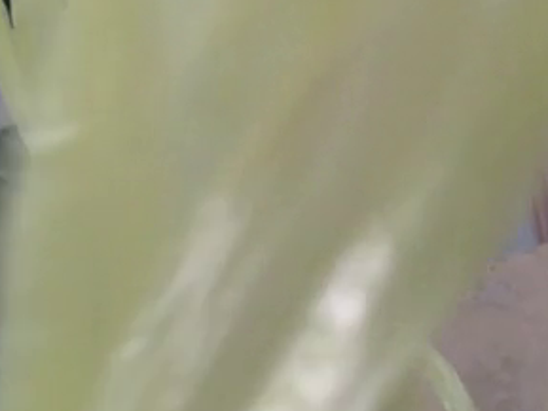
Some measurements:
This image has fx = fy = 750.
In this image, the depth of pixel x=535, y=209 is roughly 30.5 in.
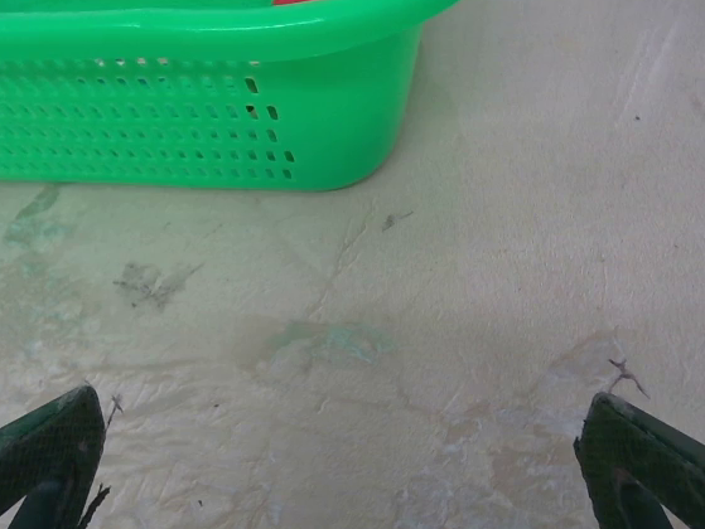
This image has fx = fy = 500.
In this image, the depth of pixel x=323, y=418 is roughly 6.2 in.
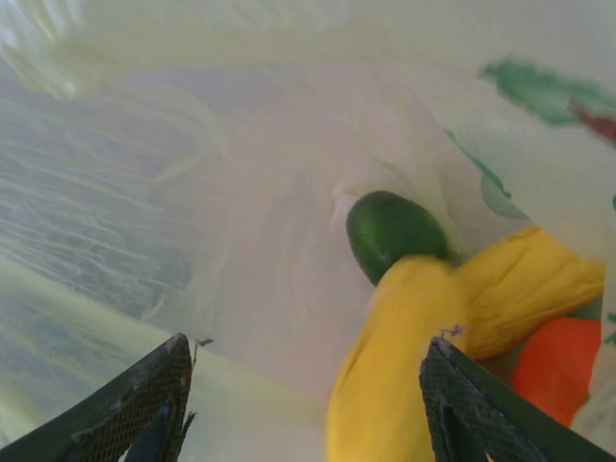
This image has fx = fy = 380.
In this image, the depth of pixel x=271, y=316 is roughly 13.2 in.
